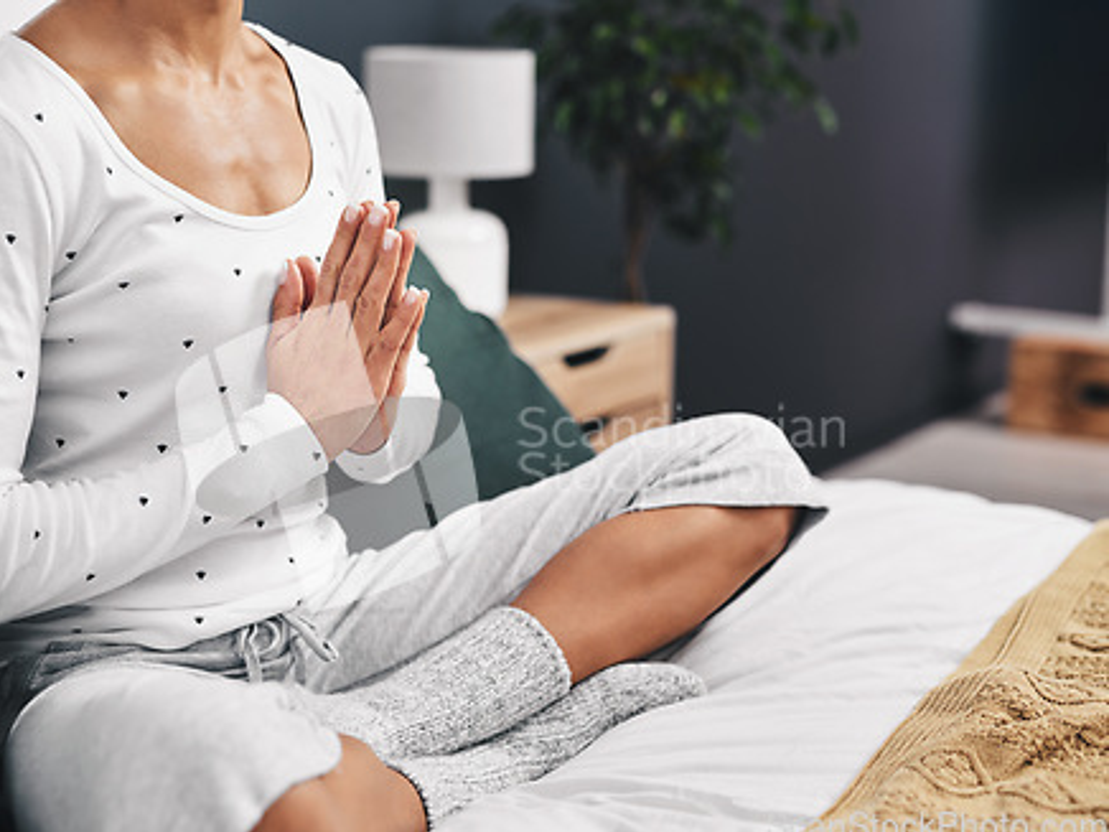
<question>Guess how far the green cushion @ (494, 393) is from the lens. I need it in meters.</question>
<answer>2.175 meters</answer>
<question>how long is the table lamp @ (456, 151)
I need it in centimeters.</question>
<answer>34.2 centimeters</answer>
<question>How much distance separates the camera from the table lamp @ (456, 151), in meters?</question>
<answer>2.810 meters</answer>
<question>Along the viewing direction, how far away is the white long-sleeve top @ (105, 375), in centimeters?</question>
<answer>162.6 centimeters</answer>
